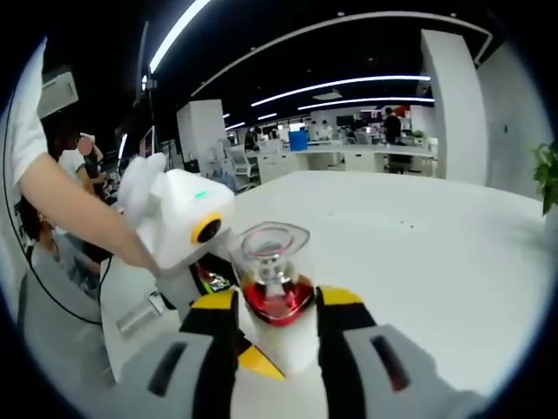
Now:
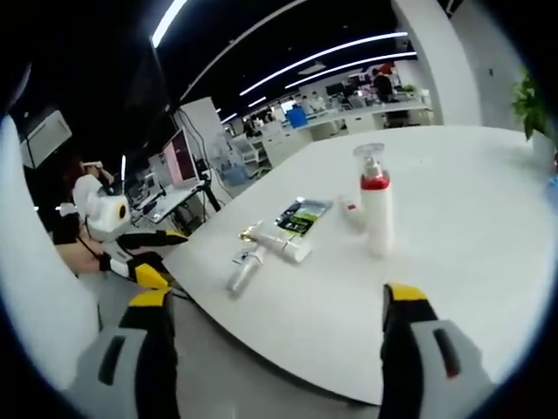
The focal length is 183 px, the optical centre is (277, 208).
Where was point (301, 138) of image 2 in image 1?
[296, 162]
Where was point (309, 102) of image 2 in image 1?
[316, 128]
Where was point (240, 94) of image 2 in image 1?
[251, 105]
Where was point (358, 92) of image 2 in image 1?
[367, 129]
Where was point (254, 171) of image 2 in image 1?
[243, 185]
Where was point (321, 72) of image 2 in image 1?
[335, 100]
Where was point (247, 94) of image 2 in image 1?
[258, 106]
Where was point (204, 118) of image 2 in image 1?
[209, 119]
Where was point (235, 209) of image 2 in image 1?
hidden
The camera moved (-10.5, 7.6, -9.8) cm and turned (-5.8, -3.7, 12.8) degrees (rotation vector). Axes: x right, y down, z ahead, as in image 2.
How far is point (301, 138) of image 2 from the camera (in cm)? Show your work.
Same point in image 1: (296, 162)
Lens distortion: small
With the camera's turn undone = (296, 162) rotated by (5.8, 3.7, -12.8) degrees = (296, 137)
Disparity in x = 296 - 301 = -5 px, too small to triangulate
Depth ≈ 267.1 cm
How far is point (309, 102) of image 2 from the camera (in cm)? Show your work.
Same point in image 1: (316, 128)
Lens distortion: too large to triangulate
Depth ≈ 499.5 cm
